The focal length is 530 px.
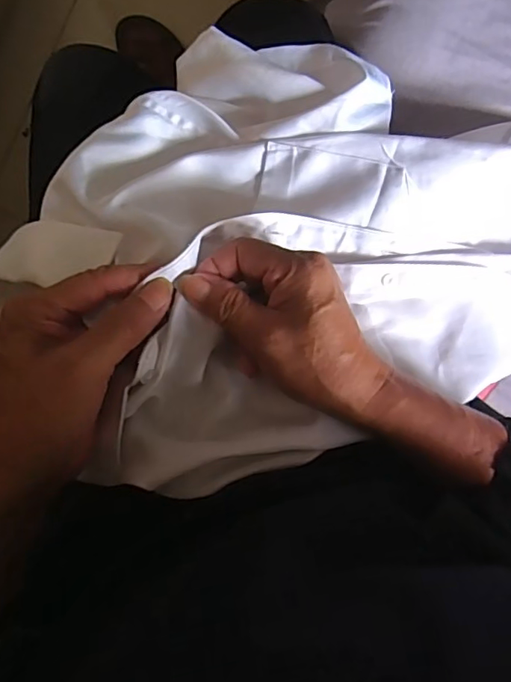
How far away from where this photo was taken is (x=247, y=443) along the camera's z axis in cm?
32.6

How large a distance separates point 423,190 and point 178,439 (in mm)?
241

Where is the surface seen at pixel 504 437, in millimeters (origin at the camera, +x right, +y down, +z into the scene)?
(151, 58, 316)

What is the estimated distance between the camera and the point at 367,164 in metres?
0.366

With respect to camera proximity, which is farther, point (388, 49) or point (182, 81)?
point (388, 49)

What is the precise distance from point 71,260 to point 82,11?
748 mm

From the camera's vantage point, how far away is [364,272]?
365 mm

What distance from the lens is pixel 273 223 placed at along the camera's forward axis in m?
0.354

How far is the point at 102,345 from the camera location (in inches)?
11.15

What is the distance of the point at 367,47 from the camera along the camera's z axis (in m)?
0.464

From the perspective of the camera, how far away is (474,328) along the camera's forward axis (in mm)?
404

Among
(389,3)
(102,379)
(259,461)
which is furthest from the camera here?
(389,3)

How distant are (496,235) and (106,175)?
0.333m

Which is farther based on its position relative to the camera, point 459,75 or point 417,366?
point 459,75

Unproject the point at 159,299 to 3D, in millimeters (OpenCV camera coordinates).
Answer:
(-54, -25, 304)

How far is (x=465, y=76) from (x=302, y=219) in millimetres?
263

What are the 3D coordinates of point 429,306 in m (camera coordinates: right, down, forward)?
(0.133, -0.027, 0.389)

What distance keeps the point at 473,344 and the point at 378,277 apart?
0.101 meters

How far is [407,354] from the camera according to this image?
0.377m

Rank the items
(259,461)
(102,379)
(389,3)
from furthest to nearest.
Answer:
1. (389,3)
2. (259,461)
3. (102,379)

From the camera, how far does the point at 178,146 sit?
38.8 centimetres

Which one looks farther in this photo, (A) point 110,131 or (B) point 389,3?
(B) point 389,3

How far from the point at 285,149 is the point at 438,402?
8.10 inches
